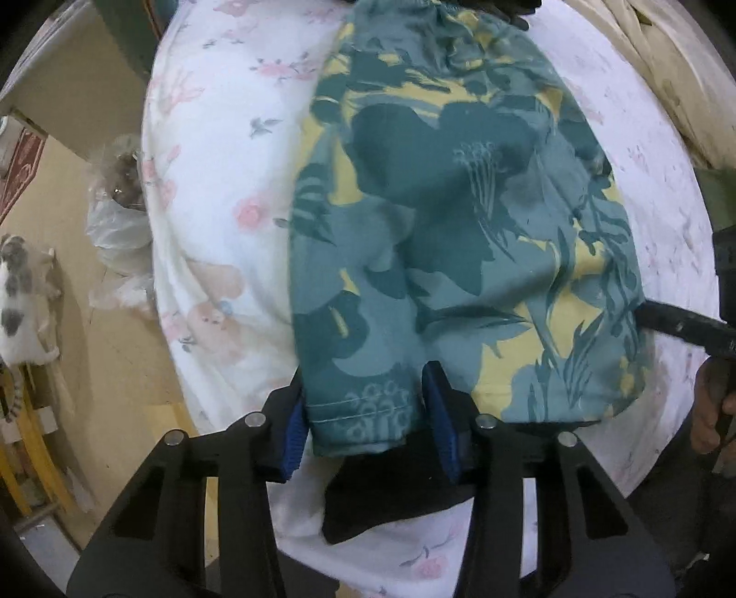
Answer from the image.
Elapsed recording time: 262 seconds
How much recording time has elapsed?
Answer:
The elapsed recording time is 262 seconds.
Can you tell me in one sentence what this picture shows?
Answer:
A black gripper is at the hem of a teal and yellow floral garment lying on a white sheet with pink flowers.
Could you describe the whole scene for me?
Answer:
A teal and yellow patterned garment is spread over a white flowered sheet, with black gripper fingers at its lower edge and another dark tool held by a hand on the right. Some black fabric pokes out from under the hem. On the left, a white and grey cat and a crumpled plastic bag are on the beige floor.
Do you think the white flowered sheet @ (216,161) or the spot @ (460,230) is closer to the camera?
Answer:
Comparing how far the white flowered sheet @ (216,161) and the spot @ (460,230) are from the camera, the nearer is the spot @ (460,230).
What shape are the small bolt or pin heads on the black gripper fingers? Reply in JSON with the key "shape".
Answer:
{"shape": "round"}
